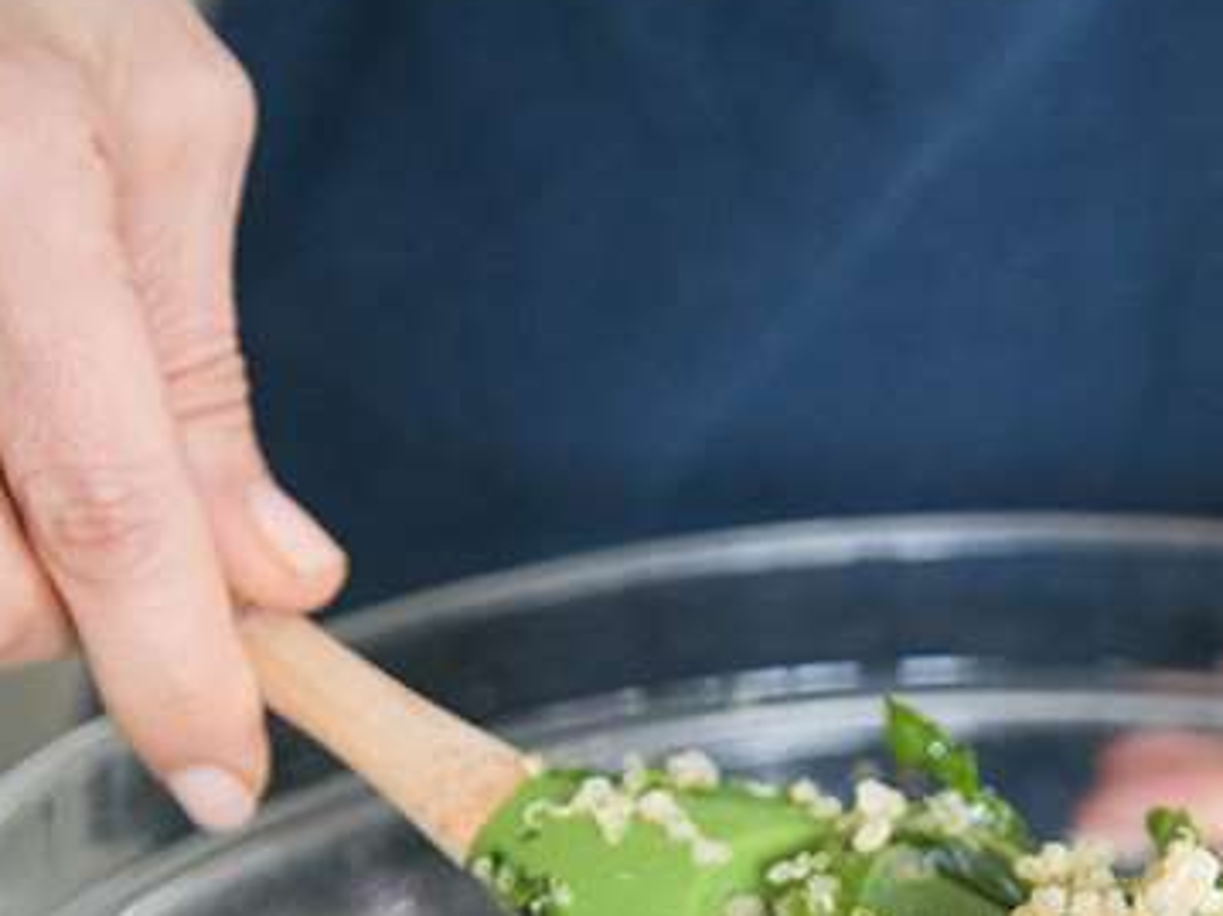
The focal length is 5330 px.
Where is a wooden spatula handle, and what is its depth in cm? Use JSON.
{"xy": [383, 730], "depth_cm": 72.8}
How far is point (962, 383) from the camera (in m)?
0.952
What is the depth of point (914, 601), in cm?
86.3
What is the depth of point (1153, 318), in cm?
95.4
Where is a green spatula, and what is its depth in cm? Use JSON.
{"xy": [563, 859], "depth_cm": 71.2}
